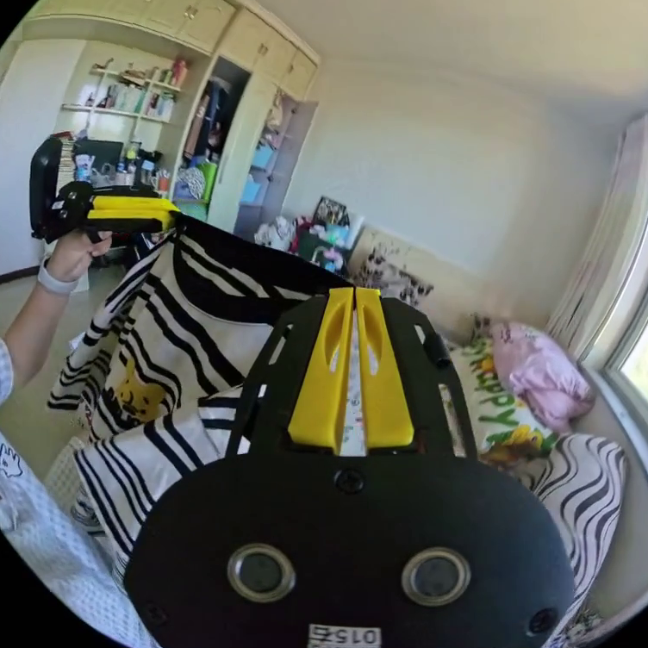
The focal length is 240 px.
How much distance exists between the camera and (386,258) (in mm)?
2293

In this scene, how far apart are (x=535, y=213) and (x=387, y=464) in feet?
8.605

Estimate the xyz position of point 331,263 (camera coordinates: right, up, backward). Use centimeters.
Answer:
(6.5, 57.2, -224.3)

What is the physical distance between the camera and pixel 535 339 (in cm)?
128.1

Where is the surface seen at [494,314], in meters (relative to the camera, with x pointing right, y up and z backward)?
(1.640, 0.058, -1.982)

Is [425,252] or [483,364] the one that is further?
[425,252]

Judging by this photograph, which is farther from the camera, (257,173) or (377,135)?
(257,173)

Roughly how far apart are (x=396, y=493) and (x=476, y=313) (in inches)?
97.95

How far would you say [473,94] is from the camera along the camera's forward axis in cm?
136.4

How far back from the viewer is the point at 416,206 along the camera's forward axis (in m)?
2.050

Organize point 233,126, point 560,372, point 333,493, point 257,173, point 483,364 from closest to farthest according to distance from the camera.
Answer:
1. point 333,493
2. point 560,372
3. point 483,364
4. point 233,126
5. point 257,173

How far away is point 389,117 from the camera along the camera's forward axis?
1.841 meters

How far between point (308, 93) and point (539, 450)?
3.953 metres

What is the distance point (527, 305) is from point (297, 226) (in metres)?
2.446

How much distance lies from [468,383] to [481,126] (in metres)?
2.326

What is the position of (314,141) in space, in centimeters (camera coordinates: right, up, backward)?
(-16.6, 207.3, -229.5)

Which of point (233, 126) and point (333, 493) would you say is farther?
point (233, 126)

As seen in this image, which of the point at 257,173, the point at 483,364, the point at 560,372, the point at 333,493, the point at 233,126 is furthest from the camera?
the point at 257,173

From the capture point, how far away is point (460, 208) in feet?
6.113

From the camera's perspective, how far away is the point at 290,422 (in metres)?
0.067

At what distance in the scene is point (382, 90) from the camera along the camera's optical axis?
68.47 inches

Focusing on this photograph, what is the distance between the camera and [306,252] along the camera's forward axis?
2.312 metres

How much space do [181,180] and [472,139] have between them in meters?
2.905
